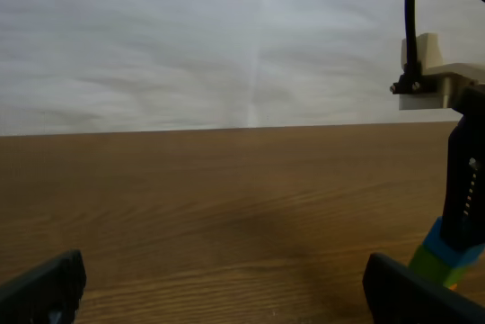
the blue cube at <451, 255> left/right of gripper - Right.
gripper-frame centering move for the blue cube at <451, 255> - Right 16.4 cm, down 8.2 cm.
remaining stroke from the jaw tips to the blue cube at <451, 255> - 10.0 cm.
